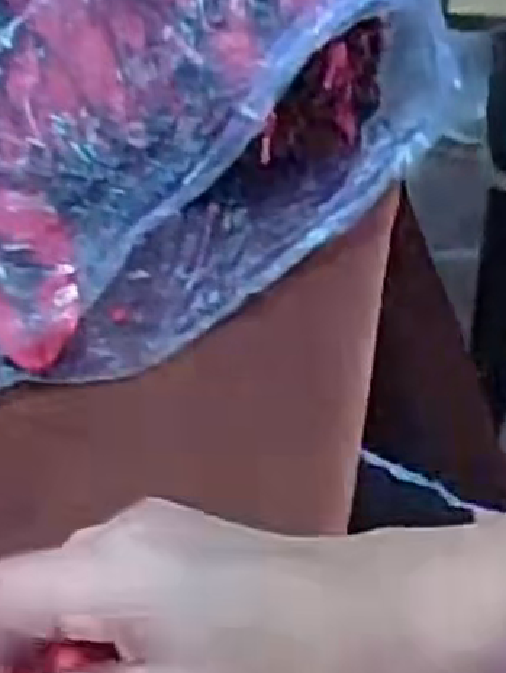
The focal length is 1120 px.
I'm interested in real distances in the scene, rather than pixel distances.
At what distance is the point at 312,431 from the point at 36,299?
179 millimetres

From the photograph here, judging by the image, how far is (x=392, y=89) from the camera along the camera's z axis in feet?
1.67

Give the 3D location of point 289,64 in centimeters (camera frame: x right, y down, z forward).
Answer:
(1.3, -9.8, 41.5)

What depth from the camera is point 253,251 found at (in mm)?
486

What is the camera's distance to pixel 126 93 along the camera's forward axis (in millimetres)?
434

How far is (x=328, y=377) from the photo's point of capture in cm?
54.0

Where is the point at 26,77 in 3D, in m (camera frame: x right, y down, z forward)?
(-0.091, -0.103, 0.451)

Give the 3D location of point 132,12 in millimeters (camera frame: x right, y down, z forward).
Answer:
(-49, -129, 455)

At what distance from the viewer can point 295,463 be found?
1.862ft

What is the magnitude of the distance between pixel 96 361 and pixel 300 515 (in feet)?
0.58

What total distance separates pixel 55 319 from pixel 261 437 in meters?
0.16

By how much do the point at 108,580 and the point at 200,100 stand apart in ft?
0.66

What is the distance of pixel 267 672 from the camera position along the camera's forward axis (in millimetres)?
285

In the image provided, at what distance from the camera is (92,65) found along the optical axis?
0.45 meters

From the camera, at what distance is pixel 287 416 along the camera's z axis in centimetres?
55.3

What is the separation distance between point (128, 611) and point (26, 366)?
0.18 meters

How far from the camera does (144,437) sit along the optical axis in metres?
0.56

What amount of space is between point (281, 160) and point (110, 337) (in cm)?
11.3
